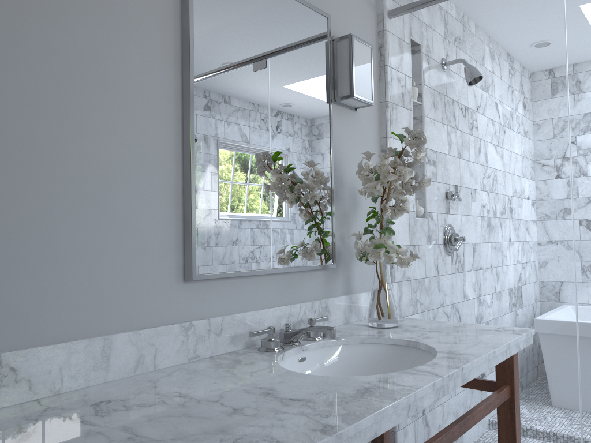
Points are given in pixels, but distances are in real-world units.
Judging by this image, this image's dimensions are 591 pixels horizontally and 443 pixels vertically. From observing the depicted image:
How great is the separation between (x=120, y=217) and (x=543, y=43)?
21.0 feet

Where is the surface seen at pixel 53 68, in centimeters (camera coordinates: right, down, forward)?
(-55, -35, 116)

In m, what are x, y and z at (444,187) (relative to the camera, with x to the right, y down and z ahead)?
(1.57, -0.36, 5.41)

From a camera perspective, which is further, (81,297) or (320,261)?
(320,261)

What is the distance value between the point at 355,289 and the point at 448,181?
3.70 meters

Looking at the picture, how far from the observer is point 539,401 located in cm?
479

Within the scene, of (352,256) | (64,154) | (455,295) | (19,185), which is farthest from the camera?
(455,295)

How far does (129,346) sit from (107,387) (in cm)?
12

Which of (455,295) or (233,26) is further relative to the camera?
(455,295)

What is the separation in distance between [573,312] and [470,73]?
280 cm

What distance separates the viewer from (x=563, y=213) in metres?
5.81

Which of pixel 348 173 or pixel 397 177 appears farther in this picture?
pixel 348 173

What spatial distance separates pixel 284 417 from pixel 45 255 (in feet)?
2.07

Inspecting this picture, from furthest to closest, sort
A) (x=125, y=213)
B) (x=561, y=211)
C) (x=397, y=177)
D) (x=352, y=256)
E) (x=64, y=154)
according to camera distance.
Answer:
1. (x=561, y=211)
2. (x=352, y=256)
3. (x=397, y=177)
4. (x=125, y=213)
5. (x=64, y=154)

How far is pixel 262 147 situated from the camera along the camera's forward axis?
1.65 metres

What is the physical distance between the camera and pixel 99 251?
4.03ft

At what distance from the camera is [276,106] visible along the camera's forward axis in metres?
1.71

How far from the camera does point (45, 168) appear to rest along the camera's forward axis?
114 centimetres

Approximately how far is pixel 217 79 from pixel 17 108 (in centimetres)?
58

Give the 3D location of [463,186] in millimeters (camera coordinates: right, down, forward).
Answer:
(1800, -374, 5477)

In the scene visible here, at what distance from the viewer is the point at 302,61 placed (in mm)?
1833

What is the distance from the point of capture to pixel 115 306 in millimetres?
1254

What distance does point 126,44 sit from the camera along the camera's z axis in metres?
1.31
